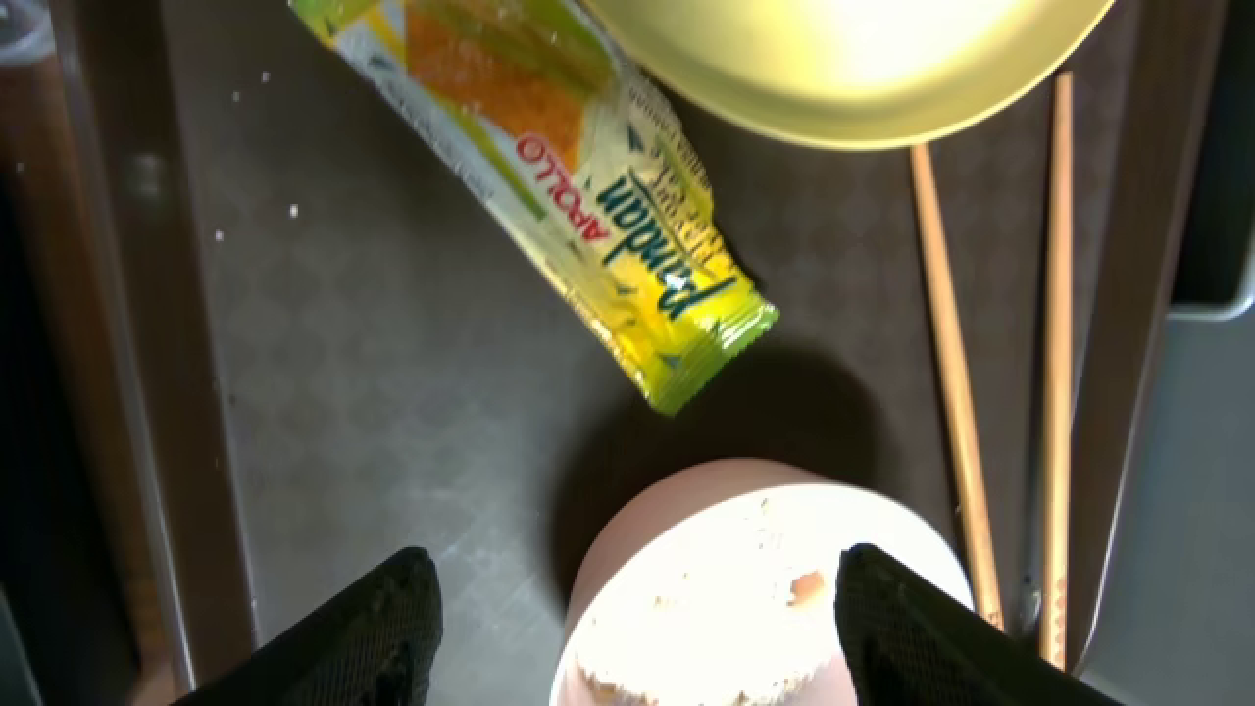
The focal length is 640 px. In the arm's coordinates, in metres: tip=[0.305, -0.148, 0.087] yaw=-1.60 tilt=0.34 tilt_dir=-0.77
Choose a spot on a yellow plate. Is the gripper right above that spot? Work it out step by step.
Yellow plate: pixel (852, 75)
Spot straight below the gripper: (553, 406)
Gap right in the image ≈ 0.083 m
Gap up in the image ≈ 0.093 m
Image right, in the arm's axes = (cos(yaw), sin(yaw)) = (cos(-1.60), sin(-1.60)) = (-0.029, -1.000)
Image up, in the arm's axes = (-sin(yaw), cos(yaw)) = (1.000, -0.029)
Move = gap right · image right + gap up · image up = 0.083 · (-0.029, -1.000) + 0.093 · (1.000, -0.029) = (0.091, -0.086) m
New position = tip + move = (0.305, -0.148) + (0.091, -0.086) = (0.396, -0.234) m
Distance to move = √(0.091² + (-0.086)²) = 0.125 m
Lined up (within 0.02 m)? 0.125 ≥ 0.02, so no
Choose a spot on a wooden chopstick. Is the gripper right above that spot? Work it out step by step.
Wooden chopstick: pixel (952, 361)
Spot straight below the gripper: (553, 406)
Gap right in the image ≈ 0.127 m
Gap up in the image ≈ 0.010 m
Image right, in the arm's axes = (cos(yaw), sin(yaw)) = (cos(-1.60), sin(-1.60)) = (-0.029, -1.000)
Image up, in the arm's axes = (-sin(yaw), cos(yaw)) = (1.000, -0.029)
Move = gap right · image right + gap up · image up = 0.127 · (-0.029, -1.000) + 0.010 · (1.000, -0.029) = (0.006, -0.127) m
New position = tip + move = (0.305, -0.148) + (0.006, -0.127) = (0.311, -0.275) m
Distance to move = √(0.006² + (-0.127)²) = 0.127 m
Lined up (within 0.02 m)? 0.127 ≥ 0.02, so no
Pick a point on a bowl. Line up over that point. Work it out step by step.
Bowl: pixel (844, 516)
Spot straight below the gripper: (553, 406)
Gap right in the image ≈ 0.077 m
Gap up in the image ≈ -0.027 m
Image right, in the arm's axes = (cos(yaw), sin(yaw)) = (cos(-1.60), sin(-1.60)) = (-0.029, -1.000)
Image up, in the arm's axes = (-sin(yaw), cos(yaw)) = (1.000, -0.029)
Move = gap right · image right + gap up · image up = 0.077 · (-0.029, -1.000) + (-0.027) · (1.000, -0.029) = (-0.029, -0.076) m
New position = tip + move = (0.305, -0.148) + (-0.029, -0.076) = (0.276, -0.224) m
Distance to move = √((-0.029)² + (-0.076)²) = 0.081 m
Lined up to begin with (within 0.02 m)? 0.081 ≥ 0.02, so no
